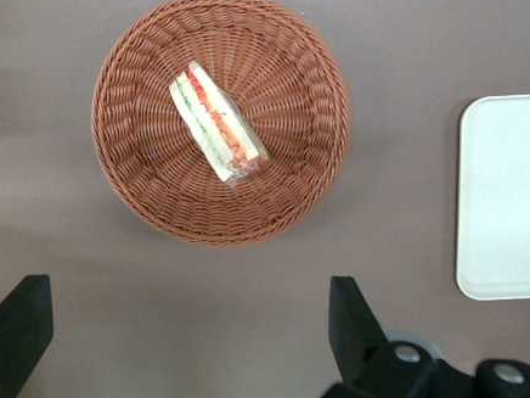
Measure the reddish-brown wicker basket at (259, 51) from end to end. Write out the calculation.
Real span ≈ 28.8 cm
Endpoints: (130, 27), (311, 208)
Span in pixels = √((311 − 130)² + (208 − 27)²) = 256 px
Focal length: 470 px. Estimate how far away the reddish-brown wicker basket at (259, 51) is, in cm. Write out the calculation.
Depth = focal length × real span / span in pixels = 470 × 28.8 / 256 = 52.9 cm
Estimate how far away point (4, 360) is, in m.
0.116
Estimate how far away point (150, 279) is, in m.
0.630
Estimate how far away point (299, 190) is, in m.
0.560
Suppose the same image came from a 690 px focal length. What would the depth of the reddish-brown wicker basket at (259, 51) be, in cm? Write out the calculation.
Depth = focal length × real span / span in pixels = 690 × 28.8 / 256 = 77.6 cm
